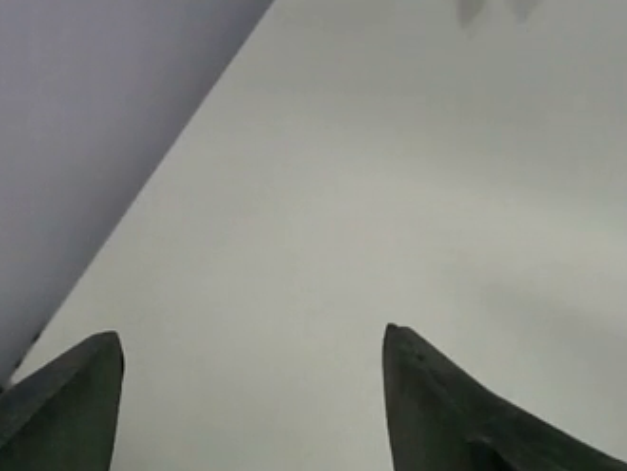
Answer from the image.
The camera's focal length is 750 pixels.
1. From the camera, how far is the point at (170,50)? (in cm)
72.4 cm
2. From the camera, how far is the point at (215,310)? (in cm)
48.8 cm
3. From the camera, how far is the point at (18,285)? (in cm)
69.1 cm
4. From the camera, how far is the point at (510,299)? (in cm)
34.2 cm
5. From the camera, how far is the point at (152,234)? (in cm)
60.6 cm
6. From the camera, how far is the point at (82,166)? (in cm)
70.1 cm
7. For this image, determine the depth of the point at (589,221). (in cm)
33.7 cm
